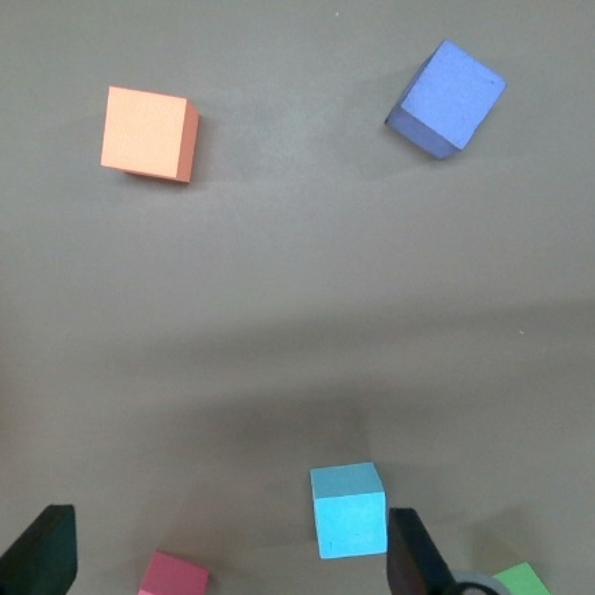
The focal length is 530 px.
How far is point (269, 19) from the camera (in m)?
0.45
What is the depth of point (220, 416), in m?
0.51
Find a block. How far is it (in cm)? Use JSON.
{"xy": [449, 96], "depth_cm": 39.8}
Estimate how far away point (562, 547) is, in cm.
52.8
